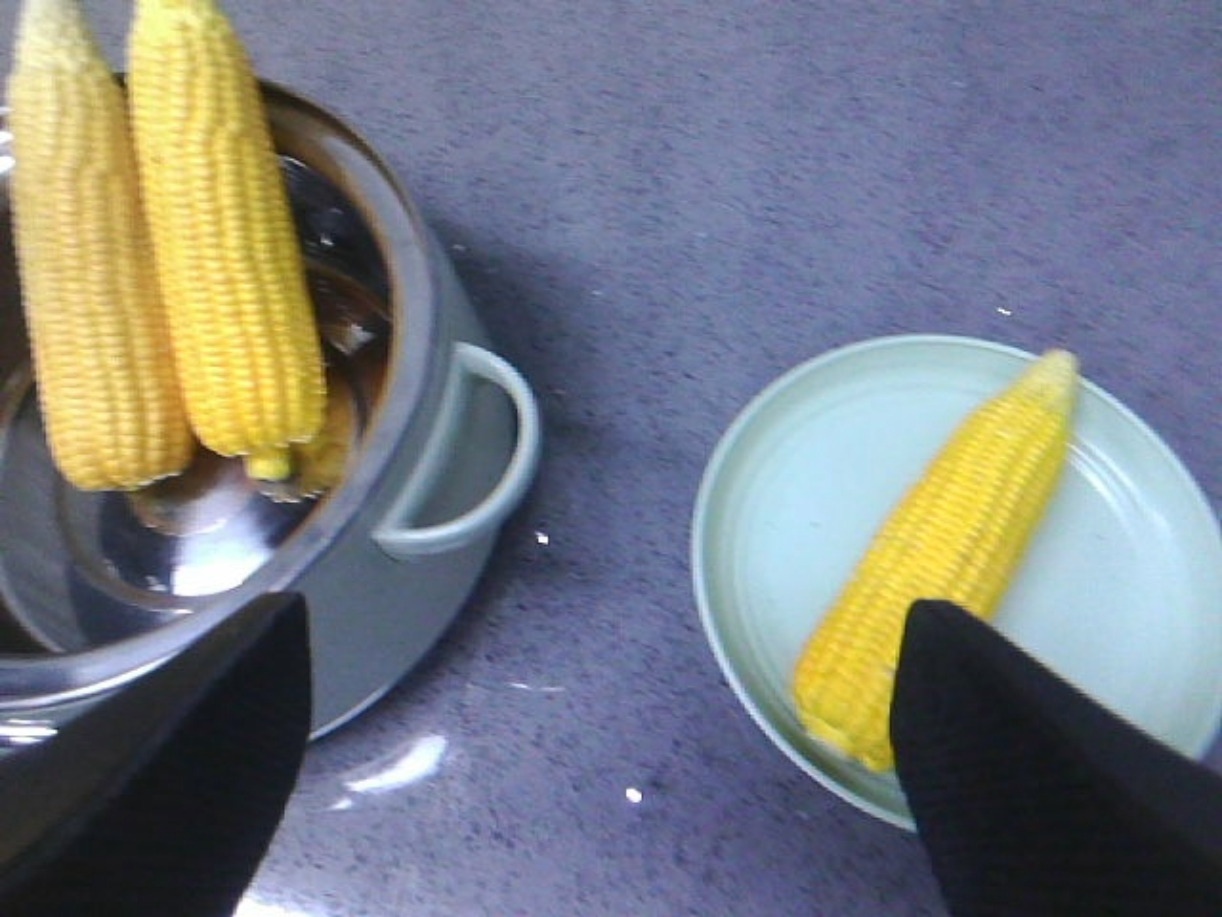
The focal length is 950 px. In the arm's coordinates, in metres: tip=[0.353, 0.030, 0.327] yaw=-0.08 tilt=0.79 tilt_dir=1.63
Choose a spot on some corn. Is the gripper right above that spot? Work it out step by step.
Corn: at (951, 543)
Spot straight below the gripper: (690, 791)
Error right in the picture ≈ 0.098 m
Error up in the picture ≈ 0.082 m
Picture right, in the arm's axes = (cos(yaw), sin(yaw)) = (cos(-0.08), sin(-0.08)) = (0.997, -0.080)
Picture up, in the arm's axes = (-sin(yaw), cos(yaw)) = (0.080, 0.997)
Move = error right × picture right + error up × picture up = 0.098 × (0.997, -0.080) + 0.082 × (0.080, 0.997) = (0.104, 0.074) m
New position = tip + move = (0.353, 0.030) + (0.104, 0.074) = (0.457, 0.104) m
Length of the move = √(0.104² + 0.074²) = 0.128 m
Lined up (within 0.02 m)? 0.128 ≥ 0.02, so no
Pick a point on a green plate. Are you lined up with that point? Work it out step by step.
Green plate: at (1114, 600)
Spot straight below the gripper: (690, 791)
Error right in the picture ≈ 0.166 m
Error up in the picture ≈ 0.070 m
Picture right, in the arm's axes = (cos(yaw), sin(yaw)) = (cos(-0.08), sin(-0.08)) = (0.997, -0.080)
Picture up, in the arm's axes = (-sin(yaw), cos(yaw)) = (0.080, 0.997)
Move = error right × picture right + error up × picture up = 0.166 × (0.997, -0.080) + 0.070 × (0.080, 0.997) = (0.171, 0.057) m
New position = tip + move = (0.353, 0.030) + (0.171, 0.057) = (0.524, 0.087) m
Length of the move = √(0.171² + 0.057²) = 0.180 m
Lined up (within 0.02 m)? 0.180 ≥ 0.02, so no
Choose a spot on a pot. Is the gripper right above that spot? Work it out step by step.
Pot: at (111, 577)
Spot straight below the gripper: (690, 791)
Error right in the picture ≈ -0.229 m
Error up in the picture ≈ 0.078 m
Picture right, in the arm's axes = (cos(yaw), sin(yaw)) = (cos(-0.08), sin(-0.08)) = (0.997, -0.080)
Picture up, in the arm's axes = (-sin(yaw), cos(yaw)) = (0.080, 0.997)
Move = error right × picture right + error up × picture up = -0.229 × (0.997, -0.080) + 0.078 × (0.080, 0.997) = (-0.222, 0.096) m
New position = tip + move = (0.353, 0.030) + (-0.222, 0.096) = (0.131, 0.126) m
Length of the move = √((-0.222)² + 0.096²) = 0.242 m
Lined up (within 0.02 m)? 0.242 ≥ 0.02, so no
